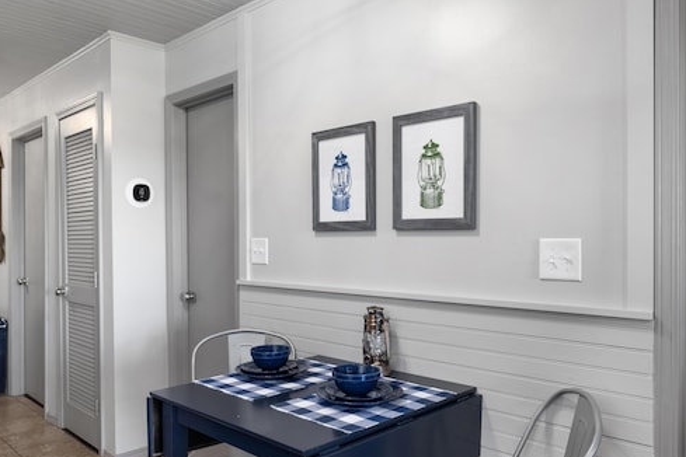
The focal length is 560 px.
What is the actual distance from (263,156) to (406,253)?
1.00m

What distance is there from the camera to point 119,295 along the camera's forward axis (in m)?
3.18

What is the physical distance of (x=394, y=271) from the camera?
218 cm

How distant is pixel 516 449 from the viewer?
5.64ft

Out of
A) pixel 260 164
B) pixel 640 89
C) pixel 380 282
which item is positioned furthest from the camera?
pixel 260 164

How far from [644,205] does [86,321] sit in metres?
3.14

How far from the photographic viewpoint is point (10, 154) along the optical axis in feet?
14.8

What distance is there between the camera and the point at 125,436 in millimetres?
3192

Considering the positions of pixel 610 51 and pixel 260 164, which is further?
pixel 260 164

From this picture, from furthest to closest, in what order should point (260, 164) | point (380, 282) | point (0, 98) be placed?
point (0, 98) > point (260, 164) > point (380, 282)

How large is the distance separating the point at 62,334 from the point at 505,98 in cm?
326

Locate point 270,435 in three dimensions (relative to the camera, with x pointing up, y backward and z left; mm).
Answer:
(-532, -1436, 187)

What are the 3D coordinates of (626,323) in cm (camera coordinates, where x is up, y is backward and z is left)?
(-26, -156, -79)

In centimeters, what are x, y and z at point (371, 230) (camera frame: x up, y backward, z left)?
(-1, -227, -11)

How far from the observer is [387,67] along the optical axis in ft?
7.24

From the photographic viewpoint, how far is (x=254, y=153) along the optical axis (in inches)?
111

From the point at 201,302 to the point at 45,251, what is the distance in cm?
143

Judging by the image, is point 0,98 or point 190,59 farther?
point 0,98

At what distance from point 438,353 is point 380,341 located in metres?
0.22

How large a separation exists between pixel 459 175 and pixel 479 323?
0.51m

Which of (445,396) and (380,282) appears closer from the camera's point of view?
(445,396)

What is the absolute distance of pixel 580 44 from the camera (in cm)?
167

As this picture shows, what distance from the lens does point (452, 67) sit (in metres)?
1.99
